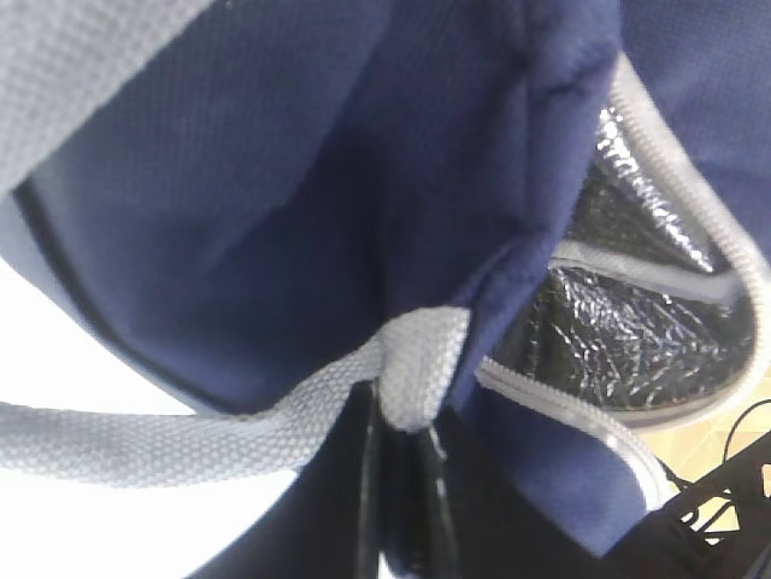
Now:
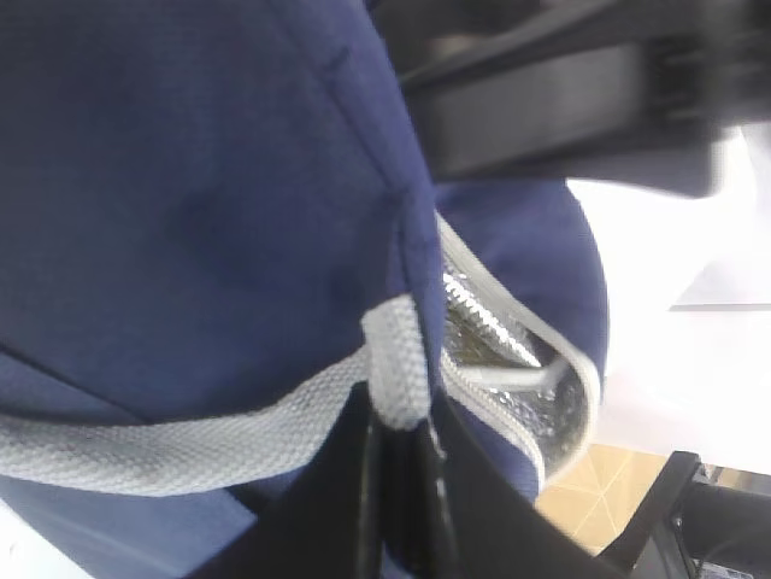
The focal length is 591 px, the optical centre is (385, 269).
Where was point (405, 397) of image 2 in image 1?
moved
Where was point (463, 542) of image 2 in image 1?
on the gripper
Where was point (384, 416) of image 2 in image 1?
moved
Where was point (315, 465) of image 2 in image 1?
on the gripper
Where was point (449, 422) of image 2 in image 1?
on the gripper
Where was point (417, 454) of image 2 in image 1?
on the gripper
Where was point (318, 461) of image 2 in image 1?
on the gripper
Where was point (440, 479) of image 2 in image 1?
on the gripper
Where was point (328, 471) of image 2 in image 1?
on the gripper
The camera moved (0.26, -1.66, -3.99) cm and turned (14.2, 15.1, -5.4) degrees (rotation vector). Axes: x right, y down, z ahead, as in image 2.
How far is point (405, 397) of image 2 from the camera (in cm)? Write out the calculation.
Same point in image 1: it moved, so can't triangulate
Depth by eye: about 10.1 cm
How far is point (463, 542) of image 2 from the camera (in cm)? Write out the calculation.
Same point in image 1: it moves with the camera, so can't triangulate
Depth by eye: about 6.7 cm
